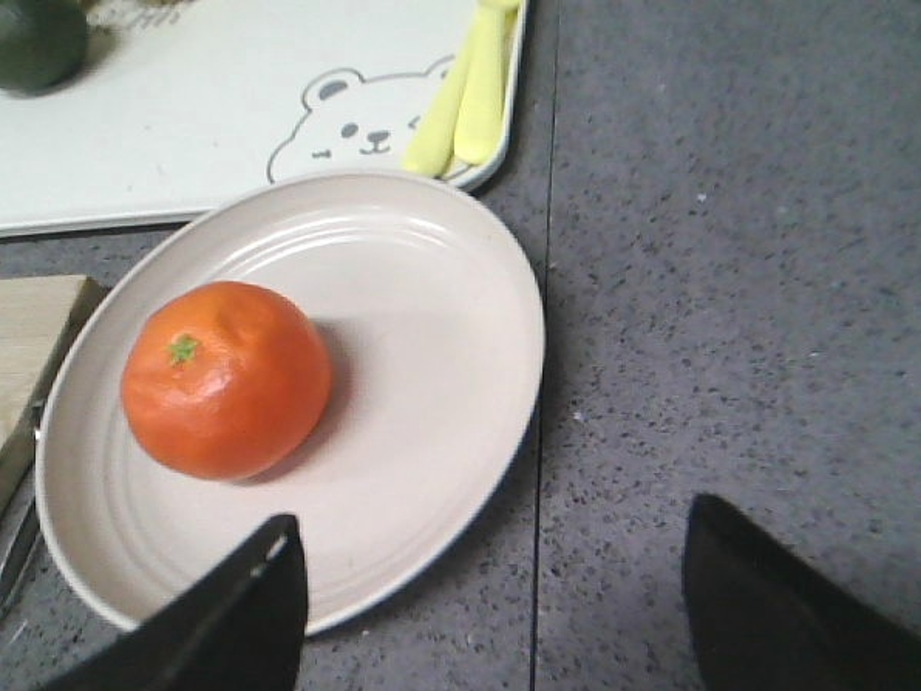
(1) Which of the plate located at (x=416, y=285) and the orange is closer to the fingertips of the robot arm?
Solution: That's the orange.
